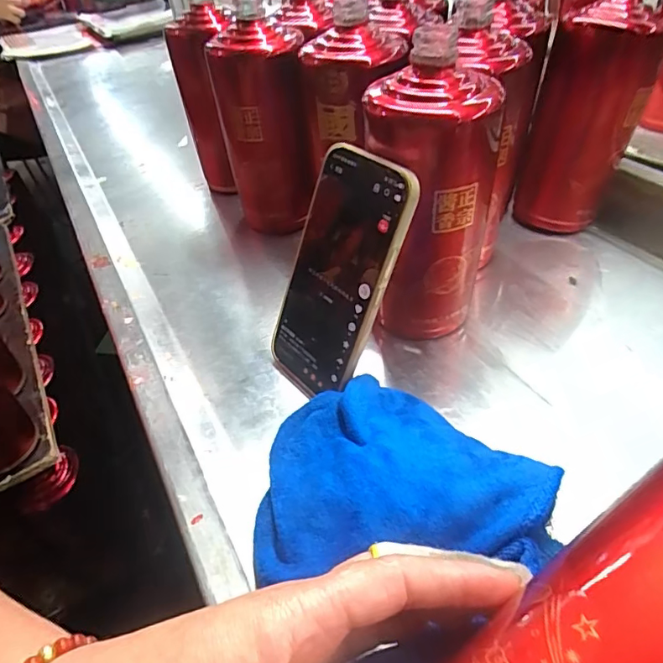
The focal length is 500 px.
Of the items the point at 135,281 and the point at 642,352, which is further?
the point at 135,281

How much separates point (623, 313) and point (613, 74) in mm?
184

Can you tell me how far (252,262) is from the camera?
494mm

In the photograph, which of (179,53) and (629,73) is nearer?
(629,73)

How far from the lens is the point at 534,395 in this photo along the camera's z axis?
0.341 meters

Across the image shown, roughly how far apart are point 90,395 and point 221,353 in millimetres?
548

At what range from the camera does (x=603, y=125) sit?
1.320ft

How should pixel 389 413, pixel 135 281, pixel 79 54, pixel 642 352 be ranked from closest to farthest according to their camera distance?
pixel 389 413 < pixel 642 352 < pixel 135 281 < pixel 79 54

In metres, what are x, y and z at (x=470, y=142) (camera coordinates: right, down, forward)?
(0.082, -0.111, 0.296)

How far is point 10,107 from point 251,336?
1.178m

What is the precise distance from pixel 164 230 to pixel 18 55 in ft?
2.023

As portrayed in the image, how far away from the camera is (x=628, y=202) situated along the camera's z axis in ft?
1.488

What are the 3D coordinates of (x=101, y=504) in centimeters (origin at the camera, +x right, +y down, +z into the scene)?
(-34.9, 26.3, 76.6)

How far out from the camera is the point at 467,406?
1.112 ft

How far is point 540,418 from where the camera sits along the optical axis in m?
0.330

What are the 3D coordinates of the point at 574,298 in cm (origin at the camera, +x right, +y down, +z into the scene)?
(19.2, -2.6, 39.9)

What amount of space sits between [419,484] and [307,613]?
101 mm

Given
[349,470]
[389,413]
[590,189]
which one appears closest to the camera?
[349,470]

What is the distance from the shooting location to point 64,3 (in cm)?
136.2

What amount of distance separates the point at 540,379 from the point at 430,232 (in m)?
0.131

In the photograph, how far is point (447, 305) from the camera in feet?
1.191

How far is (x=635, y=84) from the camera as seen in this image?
14.91 inches

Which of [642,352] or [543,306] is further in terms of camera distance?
[543,306]
